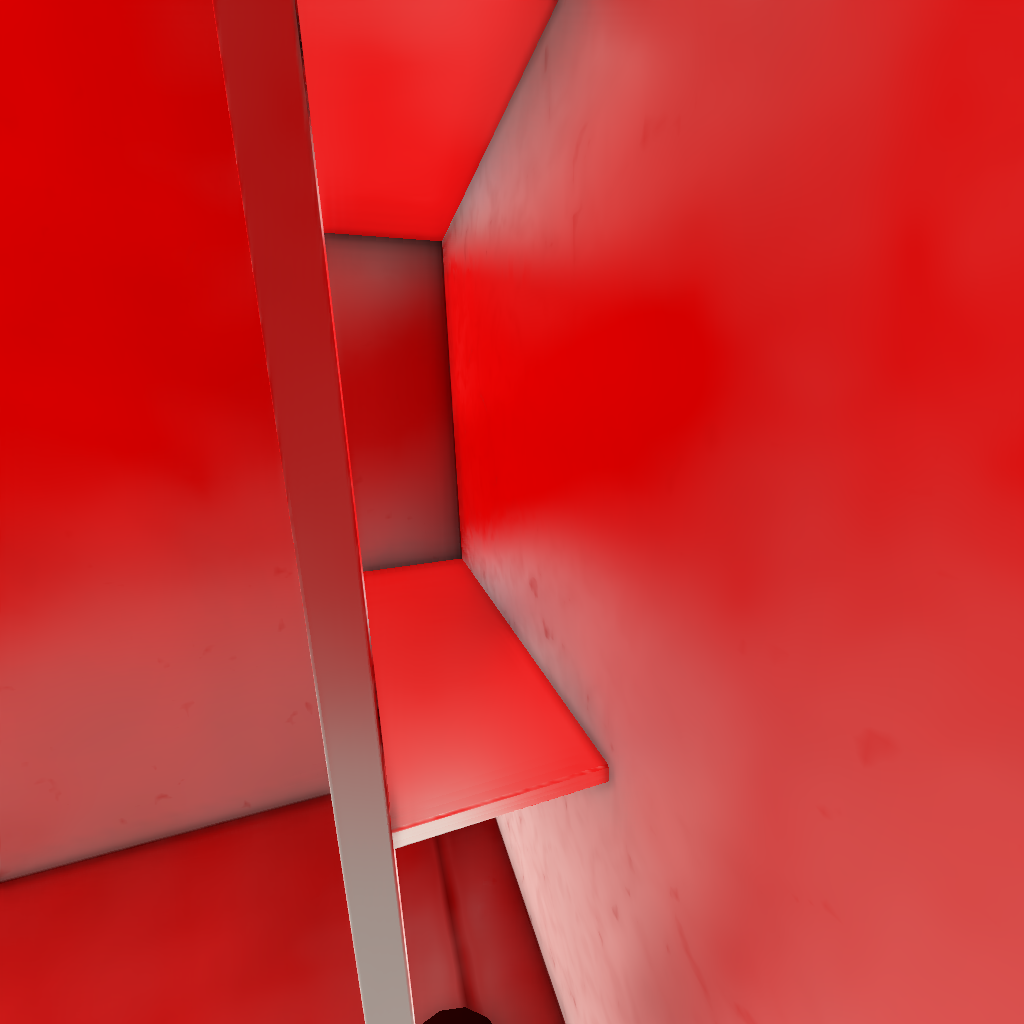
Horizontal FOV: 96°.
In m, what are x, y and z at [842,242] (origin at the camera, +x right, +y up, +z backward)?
(0.078, 0.063, -0.107)

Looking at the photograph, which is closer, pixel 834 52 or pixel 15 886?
pixel 834 52

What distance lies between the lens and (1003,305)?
0.082m

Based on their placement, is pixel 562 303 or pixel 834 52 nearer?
pixel 834 52

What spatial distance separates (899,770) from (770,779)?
0.045 metres

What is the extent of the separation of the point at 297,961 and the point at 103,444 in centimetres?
54.5

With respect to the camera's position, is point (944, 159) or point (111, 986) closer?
point (944, 159)

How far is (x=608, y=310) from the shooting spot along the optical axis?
20.6cm

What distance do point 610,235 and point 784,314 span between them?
0.105m

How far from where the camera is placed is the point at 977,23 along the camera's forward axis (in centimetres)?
8.1

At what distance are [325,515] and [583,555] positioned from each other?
0.460 feet

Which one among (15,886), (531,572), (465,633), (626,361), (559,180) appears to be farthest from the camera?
(15,886)

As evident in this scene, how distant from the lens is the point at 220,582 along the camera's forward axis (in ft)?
1.735

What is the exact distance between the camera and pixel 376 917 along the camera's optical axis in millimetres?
224

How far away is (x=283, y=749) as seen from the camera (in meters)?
0.592

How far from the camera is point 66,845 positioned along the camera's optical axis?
534 mm

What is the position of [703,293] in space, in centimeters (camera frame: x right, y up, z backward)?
(6.3, 7.2, -15.0)

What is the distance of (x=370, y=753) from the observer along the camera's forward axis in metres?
0.205

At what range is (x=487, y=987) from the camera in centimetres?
41.0

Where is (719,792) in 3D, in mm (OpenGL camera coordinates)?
(77, -104, -168)

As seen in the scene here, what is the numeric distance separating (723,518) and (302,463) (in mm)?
153

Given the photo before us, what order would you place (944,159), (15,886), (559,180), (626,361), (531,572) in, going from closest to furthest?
1. (944,159)
2. (626,361)
3. (559,180)
4. (531,572)
5. (15,886)

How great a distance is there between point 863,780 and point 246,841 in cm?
69.6
